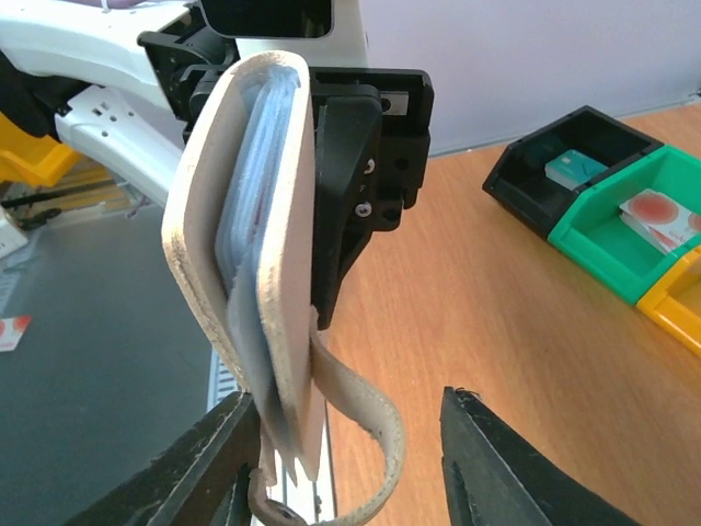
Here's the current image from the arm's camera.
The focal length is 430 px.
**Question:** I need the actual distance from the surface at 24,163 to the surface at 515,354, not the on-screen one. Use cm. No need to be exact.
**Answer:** 79 cm.

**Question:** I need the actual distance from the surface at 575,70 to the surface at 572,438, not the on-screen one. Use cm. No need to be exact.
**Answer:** 59 cm.

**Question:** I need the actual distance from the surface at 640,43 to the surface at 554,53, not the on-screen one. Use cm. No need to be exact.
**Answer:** 14 cm.

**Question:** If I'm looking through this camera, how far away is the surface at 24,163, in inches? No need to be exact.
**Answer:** 27 in.

